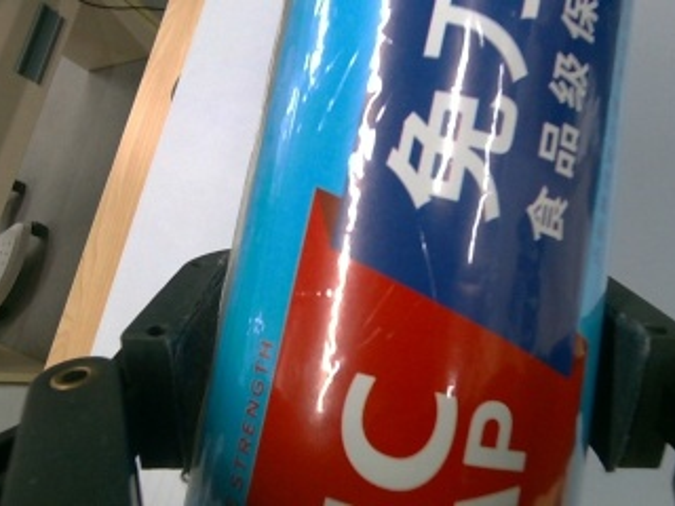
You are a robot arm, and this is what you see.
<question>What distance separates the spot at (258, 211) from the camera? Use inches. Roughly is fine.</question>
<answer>roughly 3 in</answer>
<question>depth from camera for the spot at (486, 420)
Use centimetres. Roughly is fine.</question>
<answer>roughly 6 cm</answer>
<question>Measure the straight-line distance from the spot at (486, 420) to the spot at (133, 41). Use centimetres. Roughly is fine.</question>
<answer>roughly 166 cm</answer>
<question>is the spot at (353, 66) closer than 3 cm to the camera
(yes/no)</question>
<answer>no</answer>
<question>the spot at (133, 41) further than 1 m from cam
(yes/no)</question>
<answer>yes</answer>
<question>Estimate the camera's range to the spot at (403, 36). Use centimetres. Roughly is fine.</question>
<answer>roughly 6 cm</answer>
